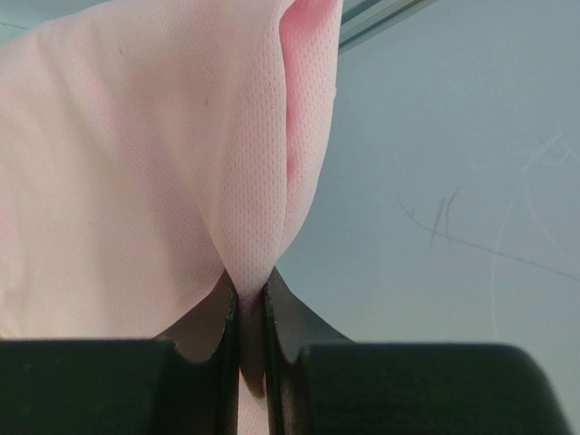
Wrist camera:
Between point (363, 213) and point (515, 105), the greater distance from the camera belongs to point (363, 213).
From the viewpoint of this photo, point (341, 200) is forty centimetres away.
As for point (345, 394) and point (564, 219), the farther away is point (564, 219).
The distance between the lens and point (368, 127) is thirty-eight centimetres.
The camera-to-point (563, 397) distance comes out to twenty-eight centimetres.
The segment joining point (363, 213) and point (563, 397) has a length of twenty centimetres.
